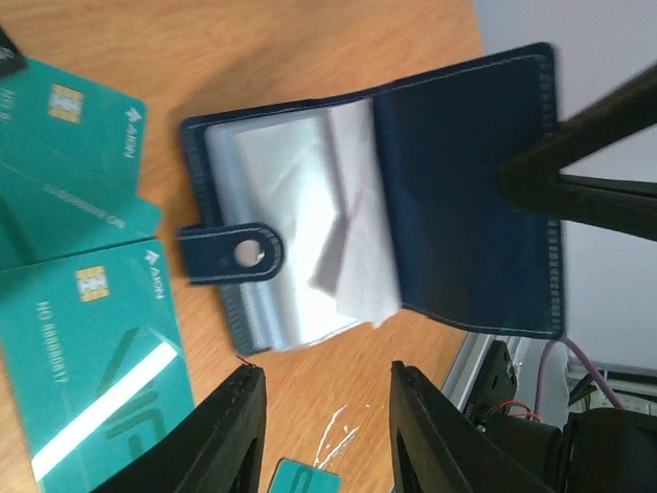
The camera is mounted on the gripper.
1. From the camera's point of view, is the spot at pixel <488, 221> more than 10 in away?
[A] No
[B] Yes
[A]
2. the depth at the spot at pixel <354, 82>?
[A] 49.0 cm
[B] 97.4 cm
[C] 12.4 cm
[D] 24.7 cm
[D]
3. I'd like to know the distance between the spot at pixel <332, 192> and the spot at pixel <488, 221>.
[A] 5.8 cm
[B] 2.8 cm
[A]
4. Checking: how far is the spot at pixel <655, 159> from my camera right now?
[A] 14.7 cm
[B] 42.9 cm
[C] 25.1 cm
[B]
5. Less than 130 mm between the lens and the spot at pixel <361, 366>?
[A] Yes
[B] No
[B]
